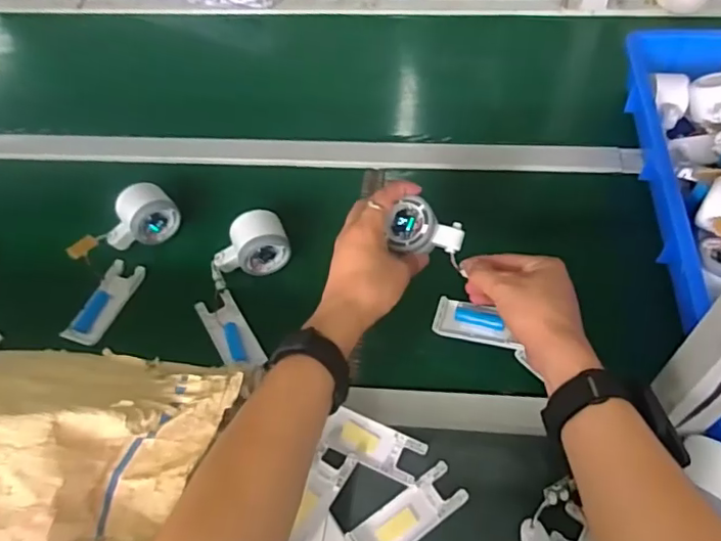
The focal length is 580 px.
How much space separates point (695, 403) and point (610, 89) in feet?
2.477

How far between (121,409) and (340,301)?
17.9 cm

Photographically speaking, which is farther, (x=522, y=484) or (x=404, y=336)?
(x=404, y=336)

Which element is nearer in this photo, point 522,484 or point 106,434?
point 106,434

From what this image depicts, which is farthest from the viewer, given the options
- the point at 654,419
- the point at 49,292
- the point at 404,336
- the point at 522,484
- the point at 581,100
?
the point at 581,100

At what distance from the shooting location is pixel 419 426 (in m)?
0.538

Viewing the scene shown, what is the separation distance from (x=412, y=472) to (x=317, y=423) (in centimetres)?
15.0

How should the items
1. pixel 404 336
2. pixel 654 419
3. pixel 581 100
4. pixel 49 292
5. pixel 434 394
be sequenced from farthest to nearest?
pixel 581 100 > pixel 49 292 > pixel 404 336 > pixel 434 394 > pixel 654 419

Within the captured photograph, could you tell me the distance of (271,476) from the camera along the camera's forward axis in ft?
1.204

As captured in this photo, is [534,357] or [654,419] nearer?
[654,419]

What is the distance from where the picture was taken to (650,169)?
64.4 cm

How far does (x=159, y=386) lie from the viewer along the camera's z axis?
467mm

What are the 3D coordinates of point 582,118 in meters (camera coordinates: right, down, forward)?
(0.409, -0.280, 1.037)

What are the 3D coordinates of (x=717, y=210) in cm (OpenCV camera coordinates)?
(36.8, -6.2, 57.3)

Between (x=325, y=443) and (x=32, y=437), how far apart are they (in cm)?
23.6

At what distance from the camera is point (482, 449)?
519 millimetres

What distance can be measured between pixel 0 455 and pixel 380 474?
0.294 metres

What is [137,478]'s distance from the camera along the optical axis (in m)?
0.447

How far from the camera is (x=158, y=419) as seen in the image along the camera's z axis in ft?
1.468

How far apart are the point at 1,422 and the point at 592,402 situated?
1.319ft

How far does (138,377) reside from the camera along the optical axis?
475mm

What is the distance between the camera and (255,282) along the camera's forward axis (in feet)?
2.363

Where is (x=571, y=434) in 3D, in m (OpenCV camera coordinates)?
(0.150, 0.116, 0.403)
